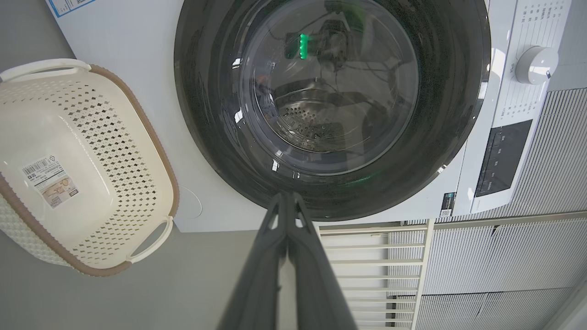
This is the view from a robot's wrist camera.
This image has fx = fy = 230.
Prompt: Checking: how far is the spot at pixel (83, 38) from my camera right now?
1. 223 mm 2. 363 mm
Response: 2

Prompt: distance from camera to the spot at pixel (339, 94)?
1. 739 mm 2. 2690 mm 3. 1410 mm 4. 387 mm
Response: 4

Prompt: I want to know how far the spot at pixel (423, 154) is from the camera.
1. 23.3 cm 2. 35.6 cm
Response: 2

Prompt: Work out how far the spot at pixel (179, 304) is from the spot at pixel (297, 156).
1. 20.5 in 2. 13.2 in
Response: 1

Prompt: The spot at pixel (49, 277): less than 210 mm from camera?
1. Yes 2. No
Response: 2

